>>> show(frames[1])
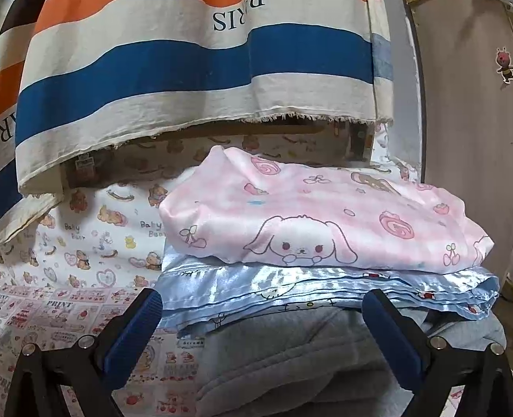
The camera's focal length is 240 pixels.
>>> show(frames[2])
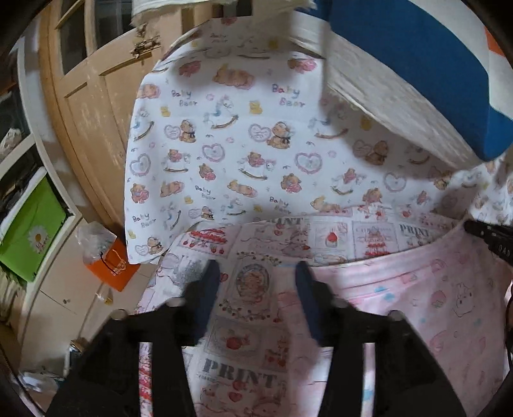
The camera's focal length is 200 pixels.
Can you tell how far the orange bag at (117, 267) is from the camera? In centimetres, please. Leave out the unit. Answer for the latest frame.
75.3

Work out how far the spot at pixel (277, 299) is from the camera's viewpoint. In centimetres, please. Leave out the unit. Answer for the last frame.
14.6

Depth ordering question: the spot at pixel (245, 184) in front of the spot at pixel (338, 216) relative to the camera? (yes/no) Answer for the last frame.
no

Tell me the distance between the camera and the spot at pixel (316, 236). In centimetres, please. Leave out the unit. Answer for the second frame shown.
19.8

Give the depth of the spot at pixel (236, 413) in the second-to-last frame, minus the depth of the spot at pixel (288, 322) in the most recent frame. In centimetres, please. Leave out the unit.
-3.2

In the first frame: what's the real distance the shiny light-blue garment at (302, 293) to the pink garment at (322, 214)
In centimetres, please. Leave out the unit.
4.7

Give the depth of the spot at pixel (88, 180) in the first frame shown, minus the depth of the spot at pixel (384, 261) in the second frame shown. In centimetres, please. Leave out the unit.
14.8

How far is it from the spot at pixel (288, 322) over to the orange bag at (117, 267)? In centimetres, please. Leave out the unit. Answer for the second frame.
94.2

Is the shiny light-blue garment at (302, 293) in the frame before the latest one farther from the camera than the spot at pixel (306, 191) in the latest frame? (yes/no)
no

